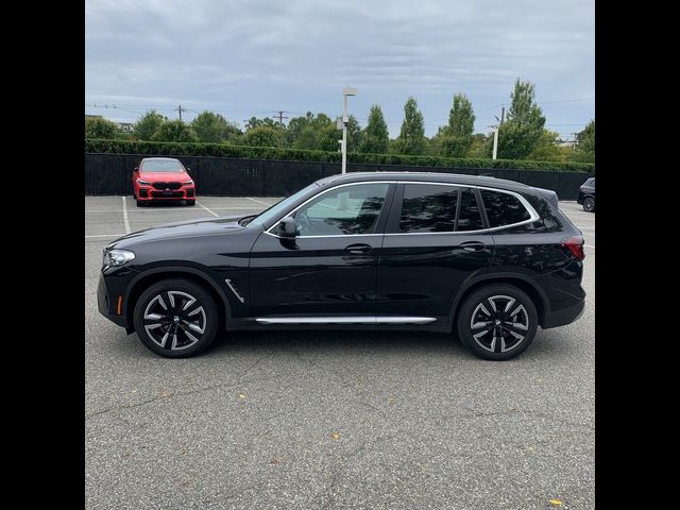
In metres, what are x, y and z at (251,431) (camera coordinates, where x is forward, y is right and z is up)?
(3.38, -0.58, -1.15)

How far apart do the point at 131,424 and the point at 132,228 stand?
10.8m

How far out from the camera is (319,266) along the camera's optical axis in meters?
4.53

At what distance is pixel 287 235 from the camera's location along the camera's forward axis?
14.9 ft

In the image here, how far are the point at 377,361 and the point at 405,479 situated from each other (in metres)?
1.76

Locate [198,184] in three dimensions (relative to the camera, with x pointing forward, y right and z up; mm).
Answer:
(24266, -6619, 3297)

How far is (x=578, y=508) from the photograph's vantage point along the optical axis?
2.71 metres

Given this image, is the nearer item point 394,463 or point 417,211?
point 394,463

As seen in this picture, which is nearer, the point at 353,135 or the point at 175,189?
the point at 175,189

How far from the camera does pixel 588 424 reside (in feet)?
11.8

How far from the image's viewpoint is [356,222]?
15.4ft

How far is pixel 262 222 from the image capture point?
4695 mm

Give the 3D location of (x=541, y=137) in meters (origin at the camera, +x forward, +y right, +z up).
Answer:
(44.91, 17.39, 10.14)

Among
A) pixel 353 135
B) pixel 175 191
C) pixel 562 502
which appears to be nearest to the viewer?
pixel 562 502

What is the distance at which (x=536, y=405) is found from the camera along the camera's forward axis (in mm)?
3881

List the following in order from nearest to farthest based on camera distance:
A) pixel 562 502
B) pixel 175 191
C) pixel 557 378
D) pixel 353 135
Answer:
pixel 562 502, pixel 557 378, pixel 175 191, pixel 353 135

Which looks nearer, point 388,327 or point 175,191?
point 388,327

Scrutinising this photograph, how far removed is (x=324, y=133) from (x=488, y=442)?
3845 centimetres

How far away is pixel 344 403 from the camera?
3816mm

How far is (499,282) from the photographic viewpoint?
187 inches

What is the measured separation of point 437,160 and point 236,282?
91.8 ft

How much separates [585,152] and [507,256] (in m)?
39.2

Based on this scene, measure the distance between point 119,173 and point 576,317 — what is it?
21998 millimetres
